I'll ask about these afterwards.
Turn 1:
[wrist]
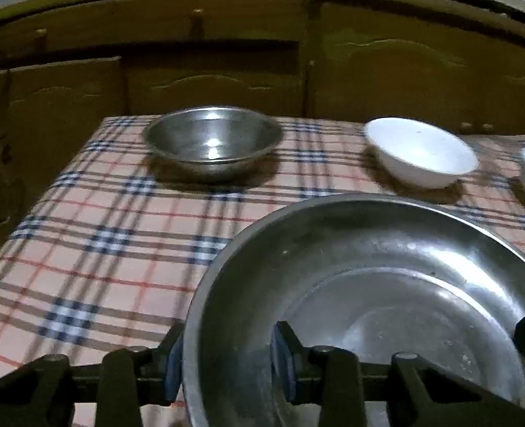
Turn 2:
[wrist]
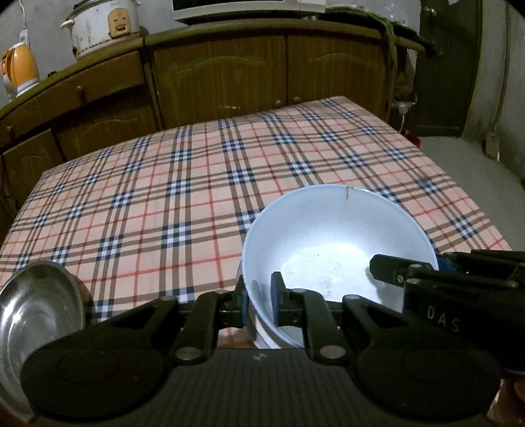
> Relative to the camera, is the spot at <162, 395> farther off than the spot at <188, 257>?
no
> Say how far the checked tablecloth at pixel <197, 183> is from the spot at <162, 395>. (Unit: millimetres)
352 mm
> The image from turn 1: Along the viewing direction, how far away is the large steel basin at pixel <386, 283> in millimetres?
203 mm
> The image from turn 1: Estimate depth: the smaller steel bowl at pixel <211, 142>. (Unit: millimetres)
488 mm
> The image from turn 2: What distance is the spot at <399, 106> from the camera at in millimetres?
686 mm
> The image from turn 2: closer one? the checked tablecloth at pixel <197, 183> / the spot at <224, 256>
the spot at <224, 256>
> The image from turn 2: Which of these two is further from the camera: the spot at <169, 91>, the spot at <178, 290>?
the spot at <169, 91>
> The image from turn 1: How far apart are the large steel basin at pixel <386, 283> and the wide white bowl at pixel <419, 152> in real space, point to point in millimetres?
358 mm
